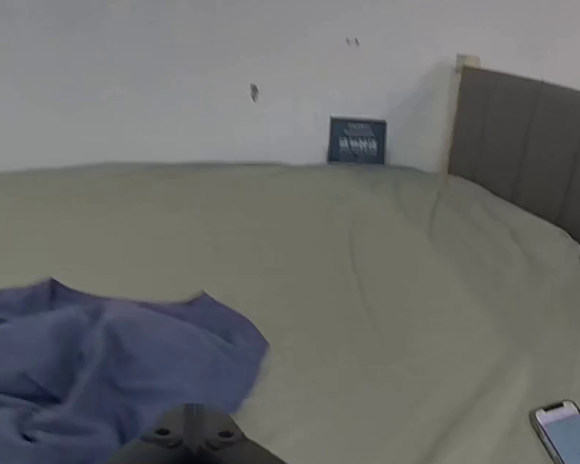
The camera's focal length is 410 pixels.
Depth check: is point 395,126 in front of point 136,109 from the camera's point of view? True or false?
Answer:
false
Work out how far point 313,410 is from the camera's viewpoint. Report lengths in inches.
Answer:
around 14.3 inches
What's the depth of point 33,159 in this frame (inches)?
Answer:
around 38.9 inches
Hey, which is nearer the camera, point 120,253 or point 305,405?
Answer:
point 305,405
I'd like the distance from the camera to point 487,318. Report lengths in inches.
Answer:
around 20.1 inches
